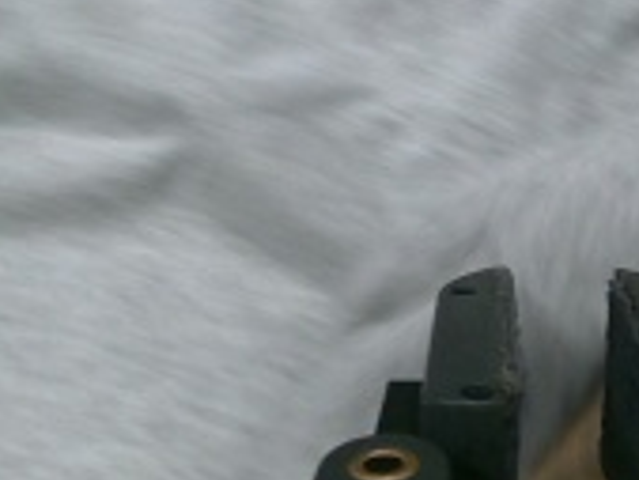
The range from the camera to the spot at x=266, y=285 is 20 centimetres.
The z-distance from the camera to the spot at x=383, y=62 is 23 centimetres.
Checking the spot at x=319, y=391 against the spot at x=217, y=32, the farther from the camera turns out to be the spot at x=217, y=32.
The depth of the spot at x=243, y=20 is 25 centimetres.
